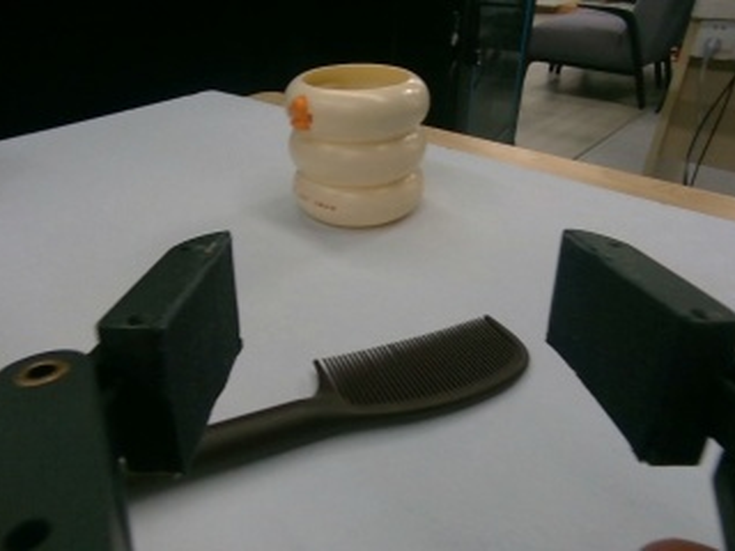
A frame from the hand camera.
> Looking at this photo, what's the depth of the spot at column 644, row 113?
About 2907 millimeters.
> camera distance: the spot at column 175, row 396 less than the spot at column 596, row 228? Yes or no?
Yes.
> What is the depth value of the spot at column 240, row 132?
About 560 millimeters.
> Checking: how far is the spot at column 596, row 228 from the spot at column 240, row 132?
About 387 millimeters.
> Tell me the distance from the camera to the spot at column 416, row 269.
About 327 millimeters.
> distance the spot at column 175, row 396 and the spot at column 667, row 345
About 76 millimeters.
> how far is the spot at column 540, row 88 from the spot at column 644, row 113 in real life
About 759 millimeters.
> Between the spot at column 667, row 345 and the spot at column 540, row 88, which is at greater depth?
The spot at column 540, row 88.
